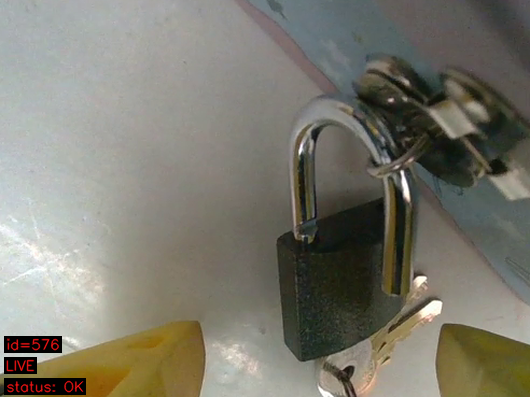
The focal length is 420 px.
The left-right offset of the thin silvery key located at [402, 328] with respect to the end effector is 2.1 cm right.
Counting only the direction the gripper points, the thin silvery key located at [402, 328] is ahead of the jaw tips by 1.6 cm.
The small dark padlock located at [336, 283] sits 1.6 cm from the gripper's fingertips.
